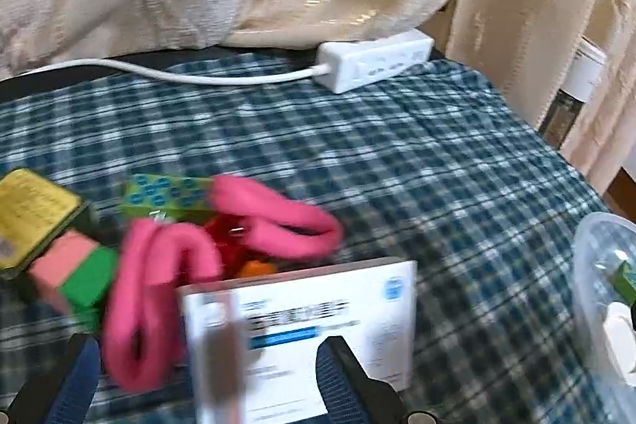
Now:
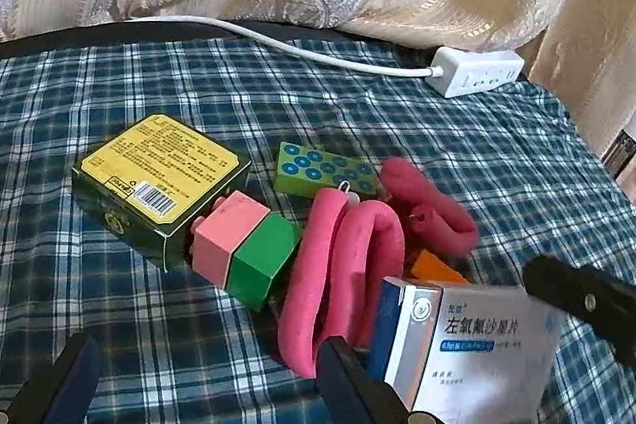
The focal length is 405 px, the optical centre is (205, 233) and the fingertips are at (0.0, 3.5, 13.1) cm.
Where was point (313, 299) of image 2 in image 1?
[125, 320]
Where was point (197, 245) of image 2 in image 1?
[37, 283]
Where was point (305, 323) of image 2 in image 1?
[120, 342]
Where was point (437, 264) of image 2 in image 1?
[264, 269]
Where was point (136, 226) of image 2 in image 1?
out of view
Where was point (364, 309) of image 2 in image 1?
[179, 325]
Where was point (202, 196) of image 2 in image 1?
[42, 239]
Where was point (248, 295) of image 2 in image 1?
[87, 321]
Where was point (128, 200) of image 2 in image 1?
out of view
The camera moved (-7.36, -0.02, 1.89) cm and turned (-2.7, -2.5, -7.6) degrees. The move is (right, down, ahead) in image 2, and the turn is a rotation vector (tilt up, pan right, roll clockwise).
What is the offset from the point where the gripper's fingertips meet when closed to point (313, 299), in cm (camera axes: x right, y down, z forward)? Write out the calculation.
In image 1: (125, 320)
Lens distortion: small
Without the rotation = (125, 320) rotated by (2.7, 2.5, 7.6) degrees = (134, 290)
Parallax in x = 134 − 313 = -179 px
Pixels from centre = 134 − 205 = -71 px
Depth = (focal length × move right − pixels from centre × move ahead) ÷ parallax = (405 × (-7.36) − (-71) × 1.89) ÷ (-179) = (-2980.8 − (-134.19)) ÷ (-179) = -2846.61 ÷ (-179) = 15.9 cm
Right of the camera ≈ 4.4 cm
Down from the camera ≈ 2.7 cm
From the fingertips = (right, down, depth) − fingertips = (4.4, 2.7, 15.9) − (0.0, 3.5, 13.1) = (4.4, -0.8, 2.8) cm
If I closed now, would that point be between the fingertips? no
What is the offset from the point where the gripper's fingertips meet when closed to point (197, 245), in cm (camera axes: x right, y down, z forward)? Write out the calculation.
In image 1: (37, 283)
Lens distortion: too large to triangulate
Estimated depth ≈ 17.4 cm
Right of the camera = (x − centre x) × depth ÷ focal length = (197 − 205) × 17.4 ÷ 405 = -0.3 cm
Down from the camera = (y − centre y) × depth ÷ focal length = (245 − 233) × 17.4 ÷ 405 = 0.5 cm
From the fingertips = (right, down, depth) − fingertips = (-0.3, 0.5, 17.4) − (0.0, 3.5, 13.1) = (-0.3, -3.0, 4.3) cm
If I closed now, would that point be between the fingertips? no
